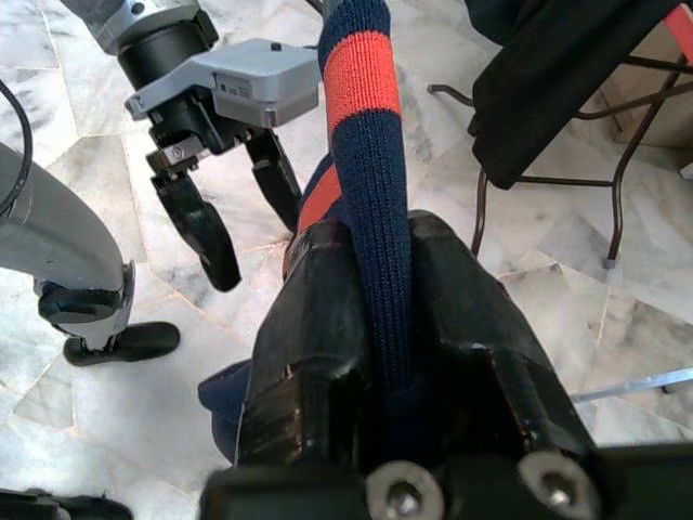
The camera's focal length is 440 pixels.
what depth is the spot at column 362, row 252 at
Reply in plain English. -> Somewhere near 0.067 m.
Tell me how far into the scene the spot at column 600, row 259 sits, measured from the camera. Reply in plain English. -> The depth is 1.206 m.
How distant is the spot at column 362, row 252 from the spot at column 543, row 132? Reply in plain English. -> Roughly 0.634 m.
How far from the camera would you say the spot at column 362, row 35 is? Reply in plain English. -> It's roughly 0.072 m from the lens.
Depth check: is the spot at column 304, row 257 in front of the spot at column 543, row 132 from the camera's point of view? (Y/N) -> Y
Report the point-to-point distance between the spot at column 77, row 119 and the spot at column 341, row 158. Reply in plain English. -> Somewhere around 1.120 m.
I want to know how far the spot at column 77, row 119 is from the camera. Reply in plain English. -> Approximately 0.973 m.
